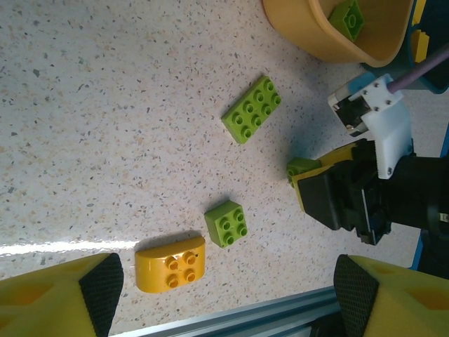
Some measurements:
the small green lego @ (346,17) vert. offset from the tool axis, wrist cam (centimeters) = up by 8.5
the yellow lego @ (167,267) offset from gripper (L/R) (centimeters) = left by 4.9
the small green brick @ (248,114) relative to gripper (centimeters) = right by 1.8, up by 0.3 and forward by 17.9
